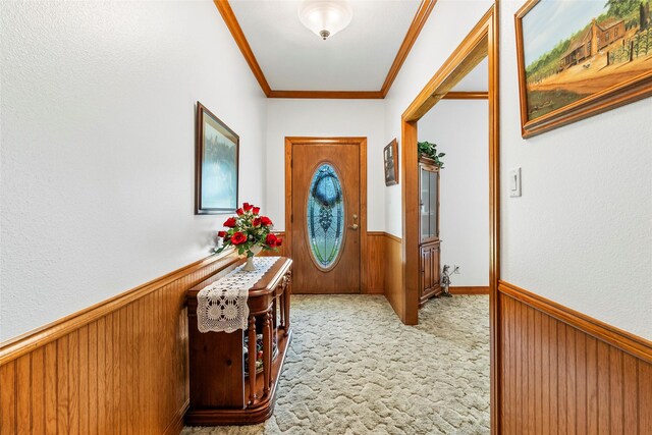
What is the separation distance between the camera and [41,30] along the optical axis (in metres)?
0.79

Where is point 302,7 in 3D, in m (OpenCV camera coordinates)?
(-0.17, -1.51, 2.06)

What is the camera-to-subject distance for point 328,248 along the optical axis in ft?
13.0

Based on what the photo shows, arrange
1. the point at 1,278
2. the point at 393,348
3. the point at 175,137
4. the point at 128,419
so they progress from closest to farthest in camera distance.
the point at 1,278 < the point at 128,419 < the point at 175,137 < the point at 393,348

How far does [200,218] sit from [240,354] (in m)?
0.85

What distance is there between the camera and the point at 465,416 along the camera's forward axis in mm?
1656

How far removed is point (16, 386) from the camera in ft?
2.33

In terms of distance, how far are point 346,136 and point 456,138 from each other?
154cm

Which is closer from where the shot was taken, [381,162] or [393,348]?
[393,348]

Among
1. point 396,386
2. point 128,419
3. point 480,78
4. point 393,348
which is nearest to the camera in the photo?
point 128,419

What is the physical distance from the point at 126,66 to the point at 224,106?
1.18 m

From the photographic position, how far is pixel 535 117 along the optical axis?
1066 mm

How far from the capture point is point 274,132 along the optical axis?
3.93m

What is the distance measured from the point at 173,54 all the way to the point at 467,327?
3.24 meters

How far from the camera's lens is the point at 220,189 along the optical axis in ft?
6.97

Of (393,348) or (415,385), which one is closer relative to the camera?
(415,385)

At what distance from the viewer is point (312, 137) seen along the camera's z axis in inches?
155

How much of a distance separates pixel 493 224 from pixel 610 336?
615mm

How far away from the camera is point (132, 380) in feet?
3.84

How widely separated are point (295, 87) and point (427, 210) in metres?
2.31

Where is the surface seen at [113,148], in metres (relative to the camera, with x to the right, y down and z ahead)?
(-0.79, -0.26, 1.06)

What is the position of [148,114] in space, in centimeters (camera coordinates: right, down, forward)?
(-79, -46, 127)

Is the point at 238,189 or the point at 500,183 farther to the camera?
the point at 238,189
